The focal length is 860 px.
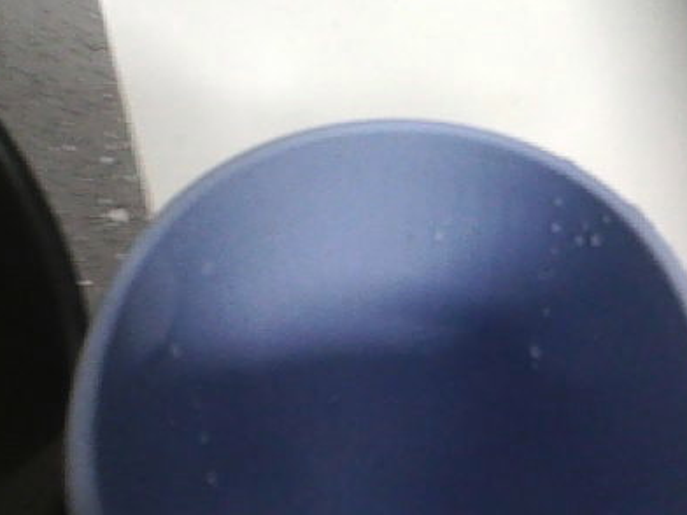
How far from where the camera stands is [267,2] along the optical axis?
0.362m

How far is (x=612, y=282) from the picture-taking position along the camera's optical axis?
0.115 meters

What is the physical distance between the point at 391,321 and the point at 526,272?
2.7 cm

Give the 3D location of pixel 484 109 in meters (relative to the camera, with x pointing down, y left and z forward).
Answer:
(-0.055, -0.053, 0.315)

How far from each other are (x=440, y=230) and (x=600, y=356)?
0.029 metres

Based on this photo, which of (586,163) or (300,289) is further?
(586,163)

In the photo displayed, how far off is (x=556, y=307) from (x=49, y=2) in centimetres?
33.4

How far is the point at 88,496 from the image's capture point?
3.55 inches

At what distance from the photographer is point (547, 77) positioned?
0.301m

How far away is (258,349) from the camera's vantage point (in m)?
0.136

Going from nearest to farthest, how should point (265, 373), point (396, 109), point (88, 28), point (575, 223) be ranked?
point (575, 223) < point (265, 373) < point (396, 109) < point (88, 28)

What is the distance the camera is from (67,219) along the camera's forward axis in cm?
37.4

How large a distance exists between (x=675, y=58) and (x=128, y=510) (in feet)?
0.790

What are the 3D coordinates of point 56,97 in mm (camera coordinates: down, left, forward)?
(-70, 125, 384)

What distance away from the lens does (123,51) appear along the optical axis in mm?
411

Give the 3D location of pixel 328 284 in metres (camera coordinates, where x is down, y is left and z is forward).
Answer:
(0.004, 0.002, 0.136)

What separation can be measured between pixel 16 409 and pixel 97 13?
0.909 feet

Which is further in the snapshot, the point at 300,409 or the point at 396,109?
the point at 396,109

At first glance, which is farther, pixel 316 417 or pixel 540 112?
pixel 540 112

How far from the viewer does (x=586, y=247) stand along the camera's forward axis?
116mm

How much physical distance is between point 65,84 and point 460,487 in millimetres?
296

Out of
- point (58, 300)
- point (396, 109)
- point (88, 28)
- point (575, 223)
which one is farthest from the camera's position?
point (88, 28)

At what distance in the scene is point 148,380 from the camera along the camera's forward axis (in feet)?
0.380
